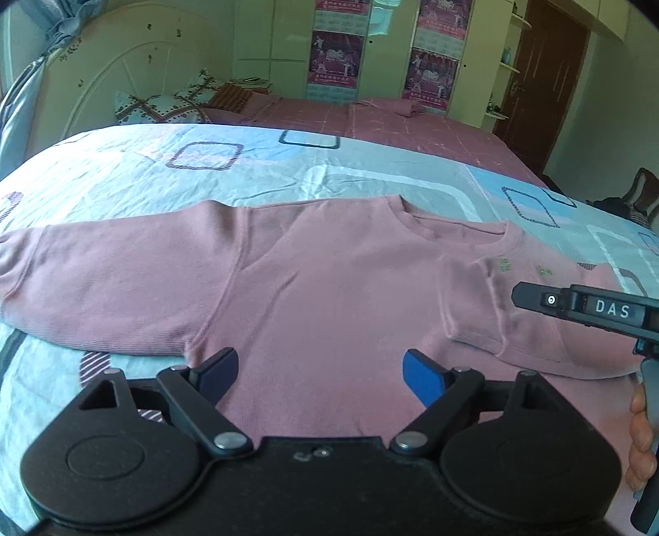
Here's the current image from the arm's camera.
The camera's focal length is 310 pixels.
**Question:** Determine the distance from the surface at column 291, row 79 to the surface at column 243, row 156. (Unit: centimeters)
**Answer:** Roughly 209.6 centimeters in a straight line.

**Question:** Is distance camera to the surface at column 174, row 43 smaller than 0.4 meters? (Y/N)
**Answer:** N

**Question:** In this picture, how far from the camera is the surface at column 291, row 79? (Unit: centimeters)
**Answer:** Looks like 201.8 centimeters.

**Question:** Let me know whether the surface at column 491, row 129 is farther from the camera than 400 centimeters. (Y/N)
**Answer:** N

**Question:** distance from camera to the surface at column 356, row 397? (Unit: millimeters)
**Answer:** 200 millimeters.

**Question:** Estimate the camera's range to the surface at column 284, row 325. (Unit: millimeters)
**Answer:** 234 millimeters, roughly.

